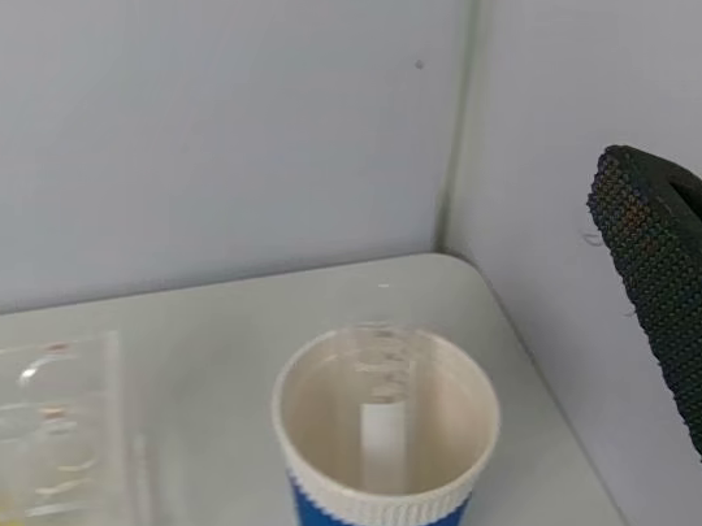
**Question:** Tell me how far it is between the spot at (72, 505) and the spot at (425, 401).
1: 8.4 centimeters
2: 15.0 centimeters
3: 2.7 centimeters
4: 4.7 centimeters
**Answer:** 2

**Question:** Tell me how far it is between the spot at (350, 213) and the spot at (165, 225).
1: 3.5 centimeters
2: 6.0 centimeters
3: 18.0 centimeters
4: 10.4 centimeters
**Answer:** 4

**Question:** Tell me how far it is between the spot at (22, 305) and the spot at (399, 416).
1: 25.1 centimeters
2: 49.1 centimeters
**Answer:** 1

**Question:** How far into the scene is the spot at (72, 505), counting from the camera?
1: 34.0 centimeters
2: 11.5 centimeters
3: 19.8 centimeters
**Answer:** 1

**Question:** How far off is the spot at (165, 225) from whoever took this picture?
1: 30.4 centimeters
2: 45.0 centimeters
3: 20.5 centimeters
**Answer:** 2

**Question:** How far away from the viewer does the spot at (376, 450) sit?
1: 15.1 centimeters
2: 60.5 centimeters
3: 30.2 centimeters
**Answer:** 3

